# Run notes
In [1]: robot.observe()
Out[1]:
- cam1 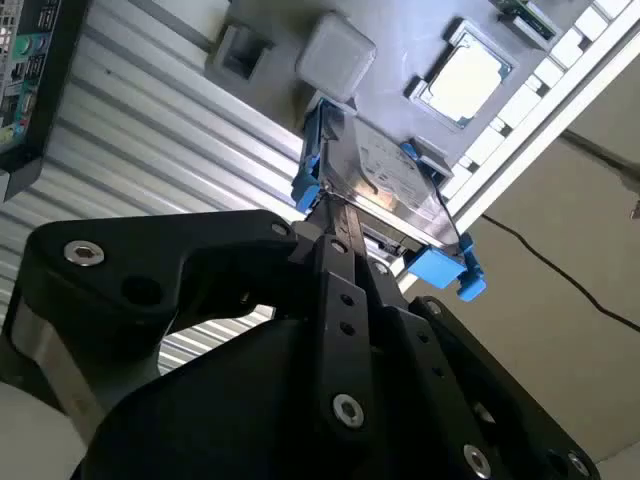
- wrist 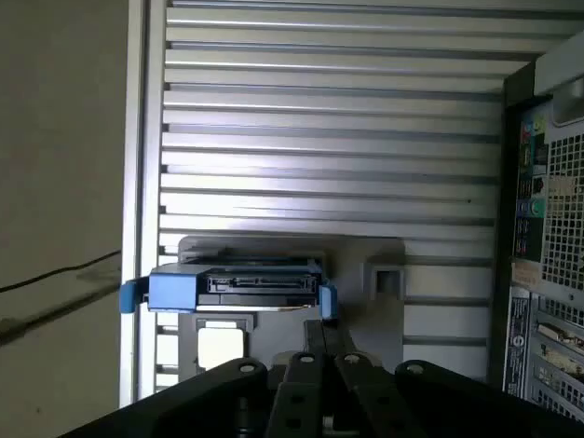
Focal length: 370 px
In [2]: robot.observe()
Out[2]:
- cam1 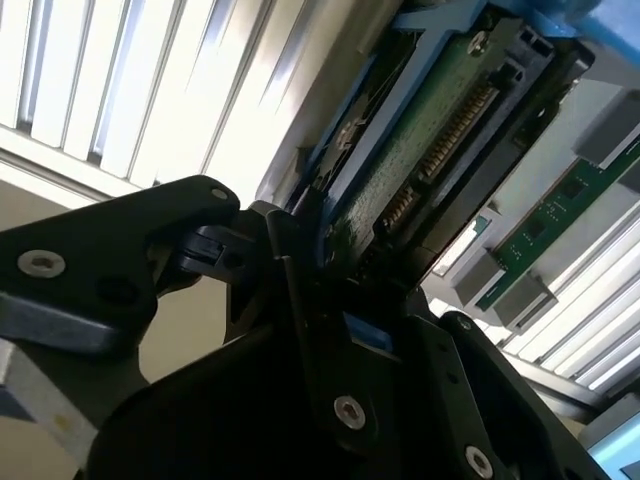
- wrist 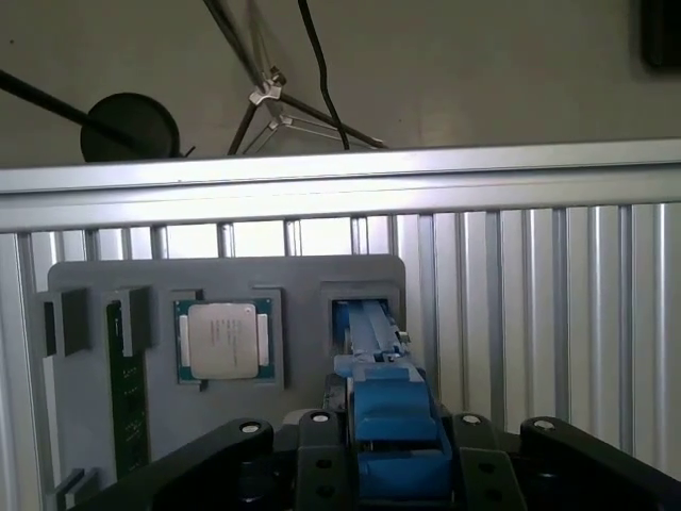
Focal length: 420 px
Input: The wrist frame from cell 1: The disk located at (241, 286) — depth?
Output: It's 20.7 cm away.
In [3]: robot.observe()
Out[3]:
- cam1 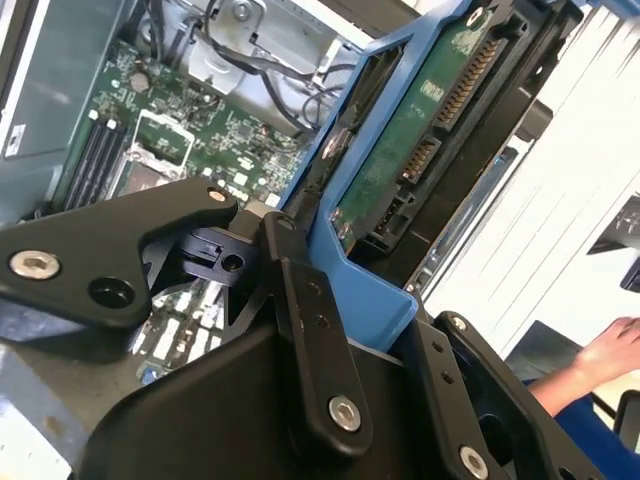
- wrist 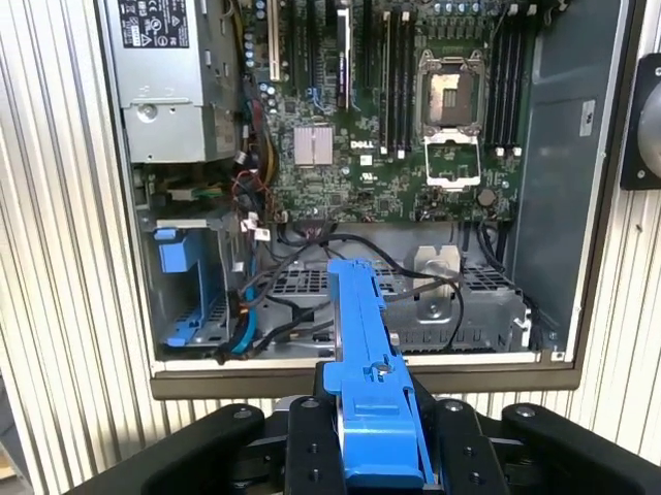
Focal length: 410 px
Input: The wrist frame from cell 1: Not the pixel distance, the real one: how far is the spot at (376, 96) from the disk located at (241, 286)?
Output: Straight line: 24.6 cm.
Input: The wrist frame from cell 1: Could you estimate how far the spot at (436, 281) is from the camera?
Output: It's 35.6 cm away.
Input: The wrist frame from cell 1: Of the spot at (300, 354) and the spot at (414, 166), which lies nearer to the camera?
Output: The spot at (300, 354), I think.
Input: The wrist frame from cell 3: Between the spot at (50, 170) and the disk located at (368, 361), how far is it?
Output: Best guess: 54.5 cm.
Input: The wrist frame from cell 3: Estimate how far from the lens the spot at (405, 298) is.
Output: It's about 44.5 cm away.
